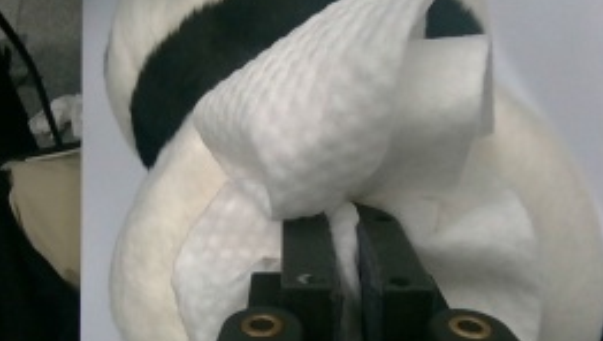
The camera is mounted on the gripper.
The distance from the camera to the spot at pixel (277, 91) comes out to 8.9 centimeters.
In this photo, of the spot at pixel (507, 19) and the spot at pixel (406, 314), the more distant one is the spot at pixel (507, 19).
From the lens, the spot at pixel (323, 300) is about 7.4 centimeters away.
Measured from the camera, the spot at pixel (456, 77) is 9.3 centimeters away.
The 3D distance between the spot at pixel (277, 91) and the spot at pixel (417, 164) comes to 3.3 centimeters.
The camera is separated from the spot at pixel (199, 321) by 9.4 centimeters.
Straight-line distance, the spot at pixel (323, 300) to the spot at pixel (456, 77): 4.8 centimeters.
